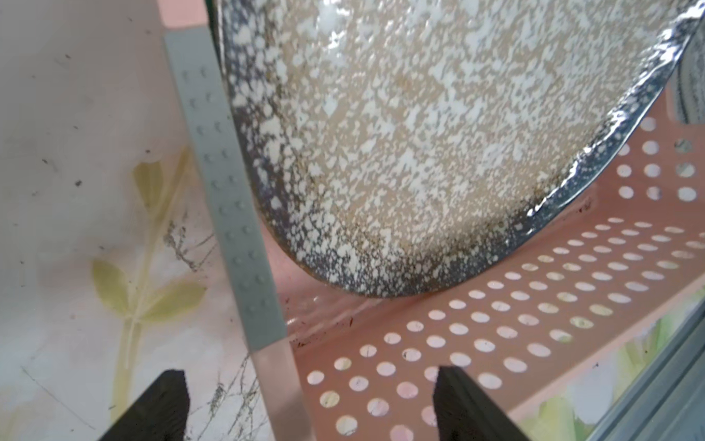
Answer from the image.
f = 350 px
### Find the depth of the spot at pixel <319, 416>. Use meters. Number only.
0.161

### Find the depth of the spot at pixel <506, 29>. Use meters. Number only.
0.149

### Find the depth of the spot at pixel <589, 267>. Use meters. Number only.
0.220

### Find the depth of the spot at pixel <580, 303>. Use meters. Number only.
0.196

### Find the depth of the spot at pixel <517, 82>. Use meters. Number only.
0.170

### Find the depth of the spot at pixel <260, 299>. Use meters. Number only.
0.092

